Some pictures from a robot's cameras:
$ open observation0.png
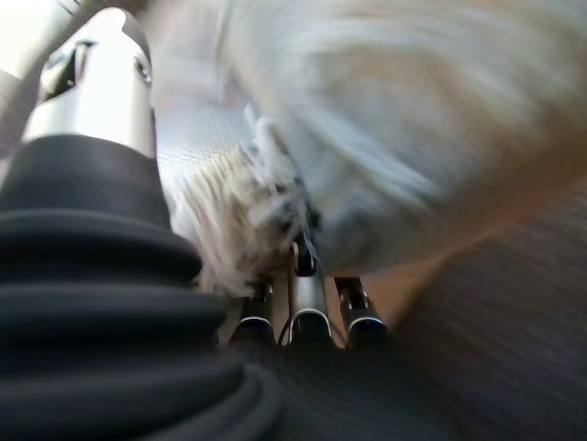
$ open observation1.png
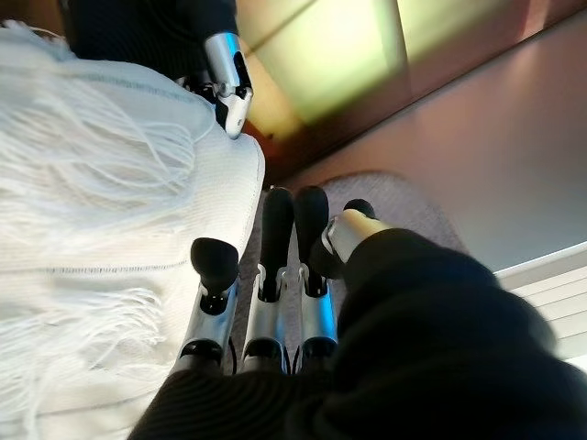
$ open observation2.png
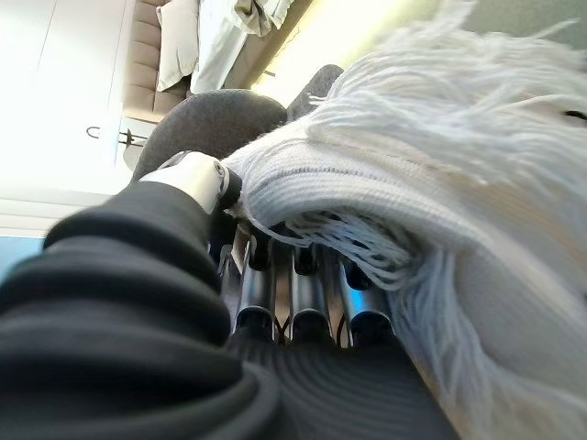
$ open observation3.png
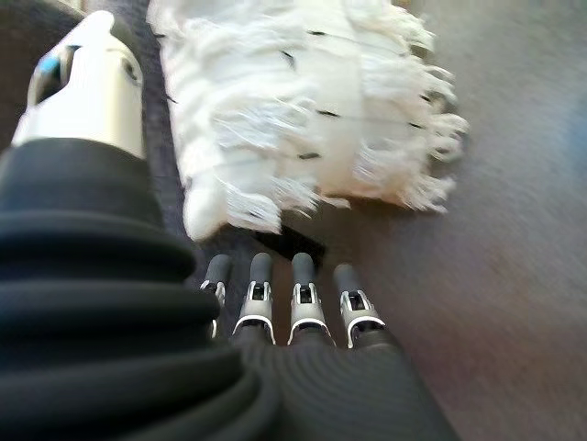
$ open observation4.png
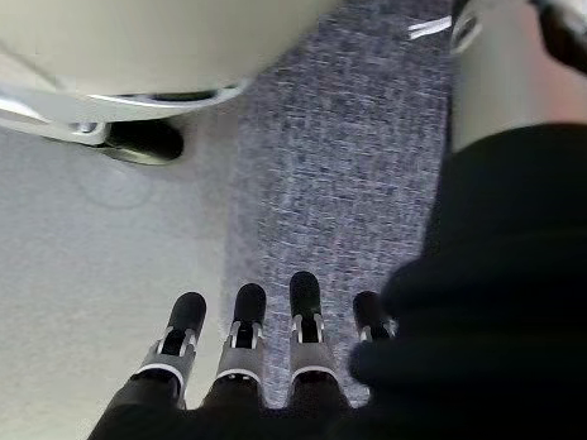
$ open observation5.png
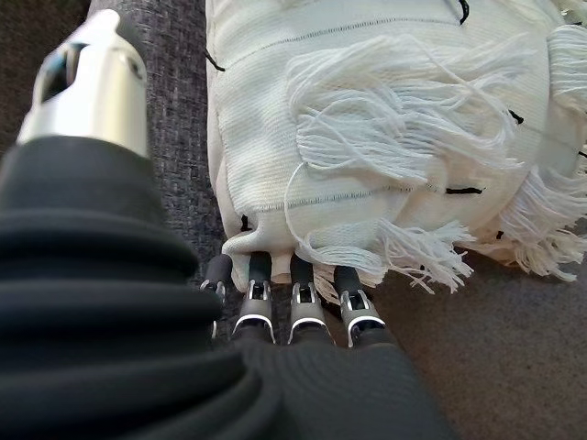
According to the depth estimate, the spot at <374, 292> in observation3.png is 550 mm from the camera.
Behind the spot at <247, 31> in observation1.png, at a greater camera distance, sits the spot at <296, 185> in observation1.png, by 551 mm.
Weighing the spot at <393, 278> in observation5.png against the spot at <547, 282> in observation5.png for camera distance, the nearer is the spot at <547, 282> in observation5.png.
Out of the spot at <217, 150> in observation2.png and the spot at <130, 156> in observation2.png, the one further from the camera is the spot at <130, 156> in observation2.png.
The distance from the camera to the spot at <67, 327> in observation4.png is 537 mm.
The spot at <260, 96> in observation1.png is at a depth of 998 mm.
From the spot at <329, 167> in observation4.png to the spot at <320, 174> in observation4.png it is 7 mm.
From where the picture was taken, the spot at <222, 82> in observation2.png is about 2104 mm away.
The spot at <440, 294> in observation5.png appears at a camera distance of 398 mm.
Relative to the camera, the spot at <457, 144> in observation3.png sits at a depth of 387 mm.
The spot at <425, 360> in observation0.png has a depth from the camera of 235 mm.
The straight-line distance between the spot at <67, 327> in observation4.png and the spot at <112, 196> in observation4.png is 196 mm.
